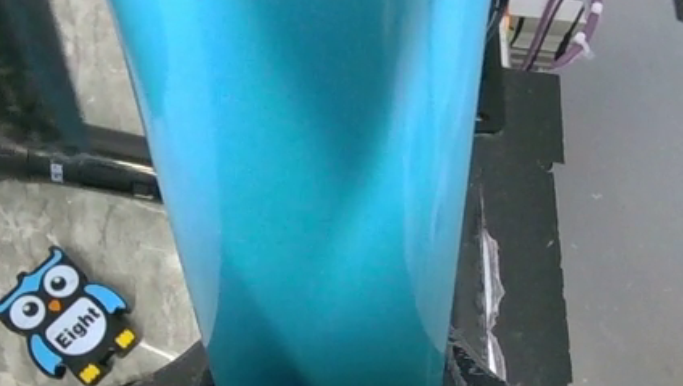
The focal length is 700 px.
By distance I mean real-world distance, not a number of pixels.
How far apart, point to point, are the spot at pixel column 437, row 325 and the spot at pixel column 617, row 275? Answer: Roughly 398mm.
So how far away from us is the spot at pixel column 637, row 362 in this picture? Answer: Somewhere near 429mm.
I need the actual distance from the spot at pixel column 62, row 279 to the spot at pixel column 86, row 78, not the on-screen one. Answer: They're about 130mm apart.
Distance from the spot at pixel column 219, row 169 to the spot at pixel column 637, row 362? Answer: They're about 428mm apart.
Where along the depth axis is the spot at pixel column 86, row 78, counting from the camera? Answer: Close to 437mm.
Out of the spot at pixel column 617, row 275 and the spot at pixel column 219, row 169, which one is the farther away? Answer: I'd go with the spot at pixel column 617, row 275.
